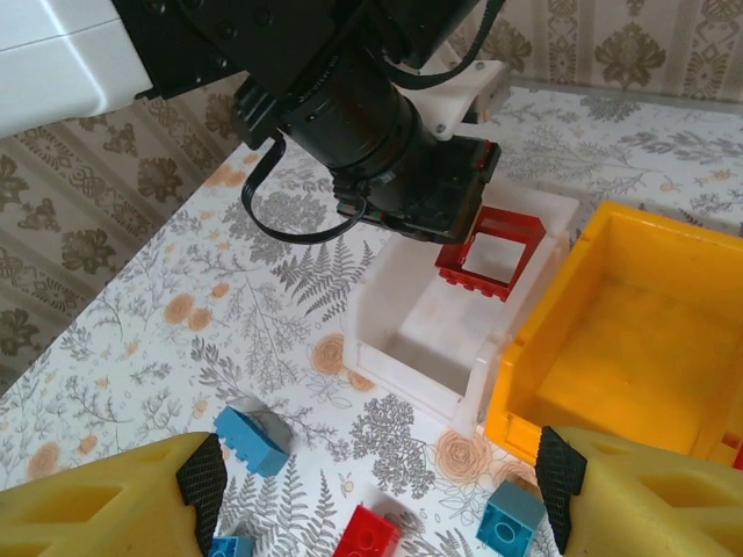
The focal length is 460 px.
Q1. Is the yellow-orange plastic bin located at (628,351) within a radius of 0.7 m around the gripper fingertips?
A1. Yes

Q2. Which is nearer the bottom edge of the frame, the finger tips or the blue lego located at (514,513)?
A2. The blue lego located at (514,513) is nearer the bottom of the frame than the finger tips.

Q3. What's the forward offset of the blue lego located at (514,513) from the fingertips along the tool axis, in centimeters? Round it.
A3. 12 cm more.

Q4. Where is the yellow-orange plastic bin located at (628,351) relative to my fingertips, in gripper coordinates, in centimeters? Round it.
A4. Shift 19 cm right, 12 cm down and 21 cm forward.

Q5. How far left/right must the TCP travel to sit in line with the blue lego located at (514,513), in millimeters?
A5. My estimate is 86 mm right.

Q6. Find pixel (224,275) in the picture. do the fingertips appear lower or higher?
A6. The fingertips are lower in the picture.

